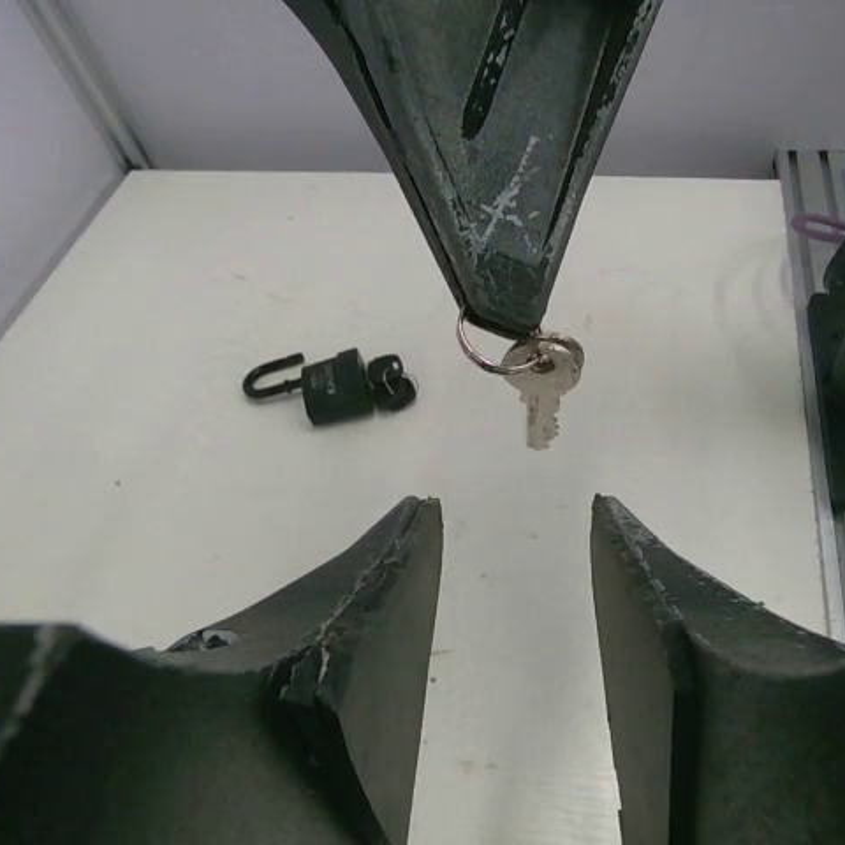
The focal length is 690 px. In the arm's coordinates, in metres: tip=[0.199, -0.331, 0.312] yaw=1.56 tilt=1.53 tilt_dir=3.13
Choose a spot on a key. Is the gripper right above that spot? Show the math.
Key: pixel (544, 382)
Where the gripper would land: (565, 780)
Gap right in the image ≈ 0.009 m (measured parallel to the ground, though from here the point appears left of the landing spot)
Gap up in the image ≈ 0.013 m
Image right, in the arm's axes = (cos(yaw), sin(yaw)) = (cos(1.56), sin(1.56)) = (0.011, 1.000)
Image up, in the arm's axes = (-sin(yaw), cos(yaw)) = (-1.000, 0.011)
Move = gap right × image right + gap up × image up = 0.009 × (0.011, 1.000) + 0.013 × (-1.000, 0.011) = (-0.013, 0.009) m
Target = tip + move = (0.199, -0.331) + (-0.013, 0.009) = (0.186, -0.322) m
Distance to move = √((-0.013)² + 0.009²) = 0.016 m
Lined up (within 0.02 m)? 0.016 < 0.02, so yes
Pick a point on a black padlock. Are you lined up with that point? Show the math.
Black padlock: pixel (333, 386)
Where the gripper would land: (565, 780)
Gap right in the image ≈ -0.166 m
Gap up in the image ≈ 0.267 m
Image right, in the arm's axes = (cos(yaw), sin(yaw)) = (cos(1.56), sin(1.56)) = (0.011, 1.000)
Image up, in the arm's axes = (-sin(yaw), cos(yaw)) = (-1.000, 0.011)
Move = gap right × image right + gap up × image up = -0.166 × (0.011, 1.000) + 0.267 × (-1.000, 0.011) = (-0.269, -0.163) m
Target = tip + move = (0.199, -0.331) + (-0.269, -0.163) = (-0.070, -0.494) m
Distance to move = √((-0.269)² + (-0.163)²) = 0.315 m
Lined up (within 0.02 m)? 0.315 ≥ 0.02, so no
